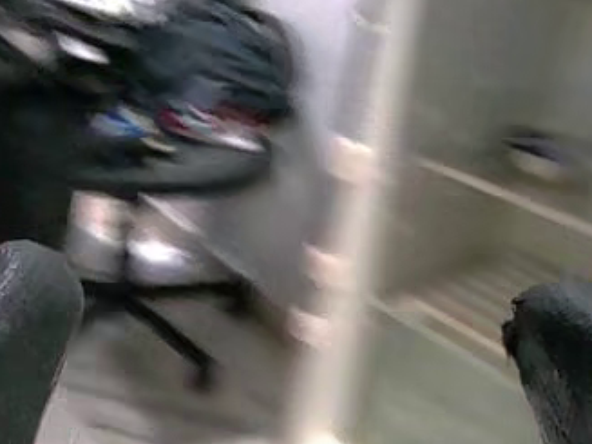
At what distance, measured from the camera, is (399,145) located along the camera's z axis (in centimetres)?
78.3

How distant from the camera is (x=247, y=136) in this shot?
1.245 m

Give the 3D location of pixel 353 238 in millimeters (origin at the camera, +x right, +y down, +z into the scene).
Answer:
(62, 18, 796)

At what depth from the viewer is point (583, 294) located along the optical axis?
93 mm

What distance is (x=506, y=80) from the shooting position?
2.778ft

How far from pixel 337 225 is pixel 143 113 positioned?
54.9cm

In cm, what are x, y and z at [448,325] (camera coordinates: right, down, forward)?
(16.3, 11.2, 79.1)

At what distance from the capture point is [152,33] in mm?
1237

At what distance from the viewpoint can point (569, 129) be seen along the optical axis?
903mm

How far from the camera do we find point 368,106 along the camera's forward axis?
2.405ft

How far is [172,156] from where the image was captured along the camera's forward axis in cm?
117.6

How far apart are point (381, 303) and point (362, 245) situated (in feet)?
0.254

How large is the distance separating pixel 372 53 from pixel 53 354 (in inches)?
25.62

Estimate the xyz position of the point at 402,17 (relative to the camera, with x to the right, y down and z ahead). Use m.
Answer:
(0.100, -0.195, 0.716)

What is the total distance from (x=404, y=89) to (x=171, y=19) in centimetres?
64.3

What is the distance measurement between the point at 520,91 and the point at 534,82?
26 millimetres

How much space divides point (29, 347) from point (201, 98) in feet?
3.859

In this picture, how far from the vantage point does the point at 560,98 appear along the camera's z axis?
35.75 inches
